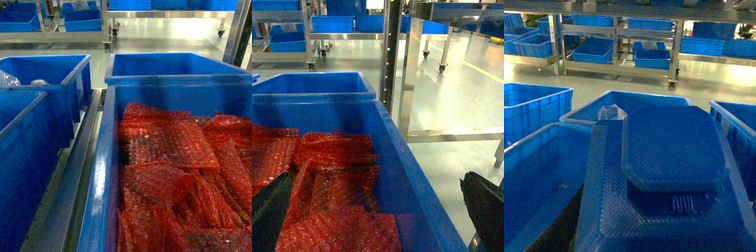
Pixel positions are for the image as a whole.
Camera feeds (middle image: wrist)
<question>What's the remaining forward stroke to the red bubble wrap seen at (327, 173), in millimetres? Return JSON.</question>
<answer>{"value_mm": 202}</answer>
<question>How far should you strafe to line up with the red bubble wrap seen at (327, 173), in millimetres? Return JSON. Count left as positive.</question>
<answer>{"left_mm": 63}</answer>
